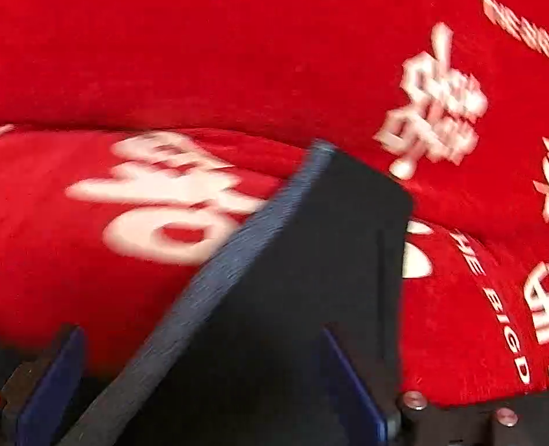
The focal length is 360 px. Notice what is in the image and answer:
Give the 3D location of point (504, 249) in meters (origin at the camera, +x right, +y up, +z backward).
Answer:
(0.373, -0.038, -0.486)

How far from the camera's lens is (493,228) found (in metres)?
0.480

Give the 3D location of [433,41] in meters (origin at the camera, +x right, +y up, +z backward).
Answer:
(0.196, 0.208, -0.351)

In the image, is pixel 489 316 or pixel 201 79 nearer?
pixel 201 79

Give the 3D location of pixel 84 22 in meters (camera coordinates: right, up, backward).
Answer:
(-0.166, 0.192, -0.260)

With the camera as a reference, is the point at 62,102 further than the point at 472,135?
No

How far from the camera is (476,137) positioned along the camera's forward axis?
44.1 cm

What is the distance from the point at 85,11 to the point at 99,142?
0.143 metres

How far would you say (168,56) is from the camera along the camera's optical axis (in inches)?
11.84

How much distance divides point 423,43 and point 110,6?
334 millimetres

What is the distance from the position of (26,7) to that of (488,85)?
0.554m

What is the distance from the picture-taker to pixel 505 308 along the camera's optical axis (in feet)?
1.353

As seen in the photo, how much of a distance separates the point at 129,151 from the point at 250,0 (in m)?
0.197

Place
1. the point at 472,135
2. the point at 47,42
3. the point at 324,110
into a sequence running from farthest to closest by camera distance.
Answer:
the point at 472,135 > the point at 324,110 > the point at 47,42

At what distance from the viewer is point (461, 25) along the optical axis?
343mm

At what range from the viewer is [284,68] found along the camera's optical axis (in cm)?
33.3

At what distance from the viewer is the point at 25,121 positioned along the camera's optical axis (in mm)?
306

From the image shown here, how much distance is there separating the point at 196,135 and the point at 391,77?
0.228 metres

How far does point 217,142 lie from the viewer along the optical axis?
372mm

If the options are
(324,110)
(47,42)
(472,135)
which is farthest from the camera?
(472,135)

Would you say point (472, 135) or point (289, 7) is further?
point (472, 135)

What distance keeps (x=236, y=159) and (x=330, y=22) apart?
178 mm

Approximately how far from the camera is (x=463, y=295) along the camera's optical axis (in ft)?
1.281
